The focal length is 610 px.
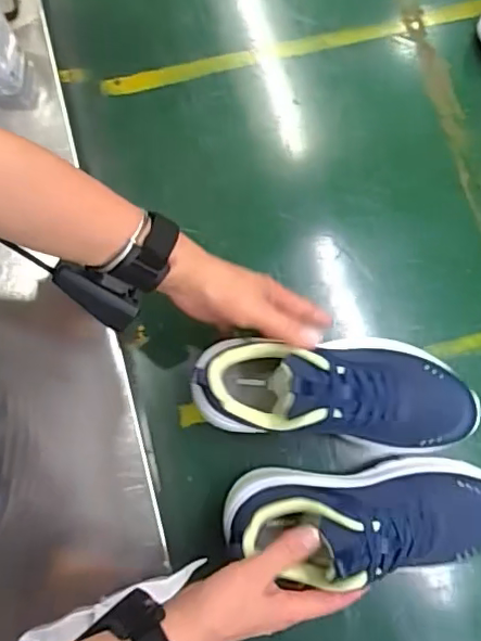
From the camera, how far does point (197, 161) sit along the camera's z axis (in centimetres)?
62.9

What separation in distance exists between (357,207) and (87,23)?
1.164 ft

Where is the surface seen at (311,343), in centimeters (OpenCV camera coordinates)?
(5.3, 1.7, 46.3)

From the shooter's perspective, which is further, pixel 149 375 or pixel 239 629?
pixel 149 375

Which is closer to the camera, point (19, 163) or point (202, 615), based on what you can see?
point (19, 163)

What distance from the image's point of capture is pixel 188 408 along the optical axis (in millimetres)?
561

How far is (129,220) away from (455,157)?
36.2 centimetres

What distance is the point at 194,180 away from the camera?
2.051 ft

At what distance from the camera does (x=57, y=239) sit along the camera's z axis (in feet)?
1.317

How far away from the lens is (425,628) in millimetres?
543

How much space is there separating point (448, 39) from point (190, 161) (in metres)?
0.301

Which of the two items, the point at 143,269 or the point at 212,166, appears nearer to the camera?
the point at 143,269

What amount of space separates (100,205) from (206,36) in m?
0.340

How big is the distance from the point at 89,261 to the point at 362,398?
0.745 ft

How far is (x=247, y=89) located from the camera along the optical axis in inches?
24.84

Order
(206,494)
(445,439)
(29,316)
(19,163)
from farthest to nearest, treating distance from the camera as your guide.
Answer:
(29,316) → (206,494) → (445,439) → (19,163)

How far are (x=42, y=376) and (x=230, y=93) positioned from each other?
412 millimetres

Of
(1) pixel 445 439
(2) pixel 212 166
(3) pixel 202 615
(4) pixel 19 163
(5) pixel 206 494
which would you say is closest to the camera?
(4) pixel 19 163

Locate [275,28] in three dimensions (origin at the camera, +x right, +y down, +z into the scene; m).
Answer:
(0.037, -0.315, 0.647)

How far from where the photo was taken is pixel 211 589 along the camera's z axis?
426mm

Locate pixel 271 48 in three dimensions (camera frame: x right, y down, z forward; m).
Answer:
(0.033, -0.291, 0.641)

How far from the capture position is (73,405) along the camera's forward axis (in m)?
0.779

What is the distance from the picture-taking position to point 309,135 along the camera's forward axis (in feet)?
2.054
